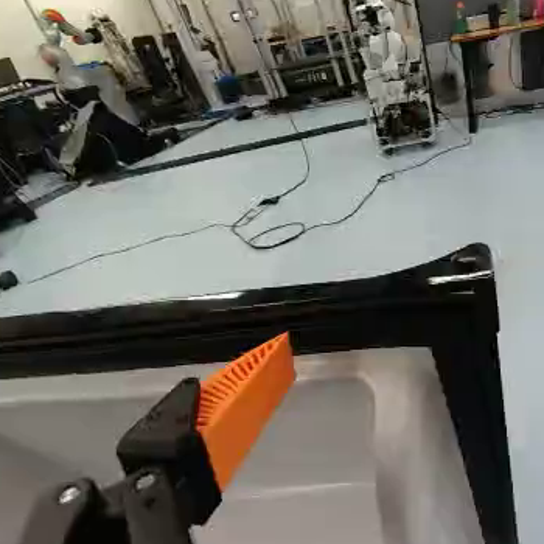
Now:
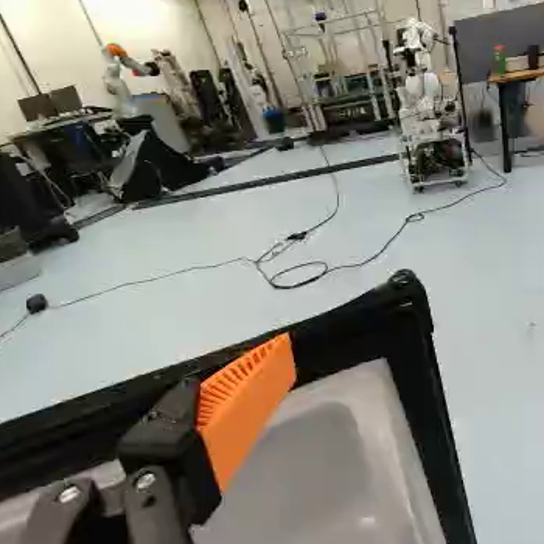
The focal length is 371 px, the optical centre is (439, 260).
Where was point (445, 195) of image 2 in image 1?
[414, 155]
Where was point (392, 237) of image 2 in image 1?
[365, 197]
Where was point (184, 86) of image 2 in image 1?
[126, 54]
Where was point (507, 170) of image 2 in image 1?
[472, 130]
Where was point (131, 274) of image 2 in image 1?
[102, 246]
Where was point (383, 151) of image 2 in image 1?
[348, 117]
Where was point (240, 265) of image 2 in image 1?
[215, 230]
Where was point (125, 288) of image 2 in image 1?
[98, 259]
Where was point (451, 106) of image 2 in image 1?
[415, 67]
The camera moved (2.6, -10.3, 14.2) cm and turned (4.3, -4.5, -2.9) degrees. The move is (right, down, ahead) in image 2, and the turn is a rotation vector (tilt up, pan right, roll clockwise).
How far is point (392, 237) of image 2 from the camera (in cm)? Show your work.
Same point in image 1: (365, 197)
Lens distortion: small
With the camera's turn undone = (365, 197) rotated by (-4.3, 4.5, 2.9) degrees = (398, 223)
Parallax in y = 223 − 237 = -14 px
Pixels from centre = 223 − 260 = -37 px
Depth = (focal length × move down − pixels from centre × move ahead) ÷ parallax = (371 × (-10.3) − (-37) × 14.2) ÷ (-14) = (-3821.3 − (-525.4)) ÷ (-14) = -3295.9 ÷ (-14) = 235.4 cm
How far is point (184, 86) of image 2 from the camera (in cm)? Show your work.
Same point in image 1: (126, 54)
Lens distortion: too large to triangulate
Depth ≈ 669.8 cm
